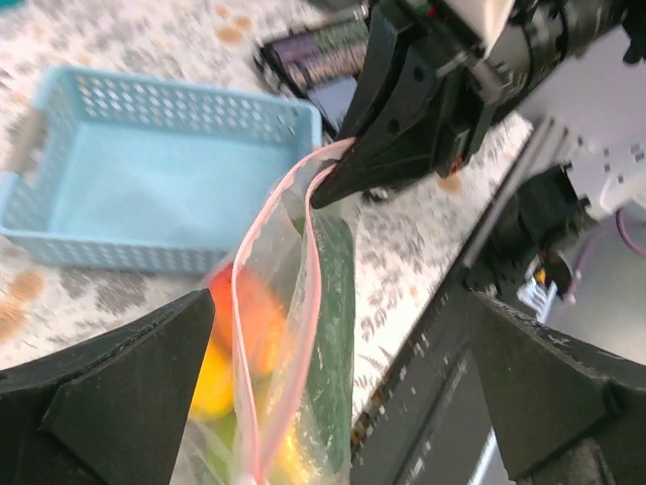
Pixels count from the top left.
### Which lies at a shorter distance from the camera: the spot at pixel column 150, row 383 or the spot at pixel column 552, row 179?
spot at pixel column 150, row 383

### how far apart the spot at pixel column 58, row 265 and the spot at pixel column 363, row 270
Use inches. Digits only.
13.2

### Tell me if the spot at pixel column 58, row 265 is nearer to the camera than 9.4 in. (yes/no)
no

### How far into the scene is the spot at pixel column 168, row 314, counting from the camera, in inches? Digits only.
4.7

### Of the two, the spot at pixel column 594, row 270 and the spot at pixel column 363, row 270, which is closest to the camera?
spot at pixel column 363, row 270

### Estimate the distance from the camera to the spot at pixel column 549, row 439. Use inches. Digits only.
3.4

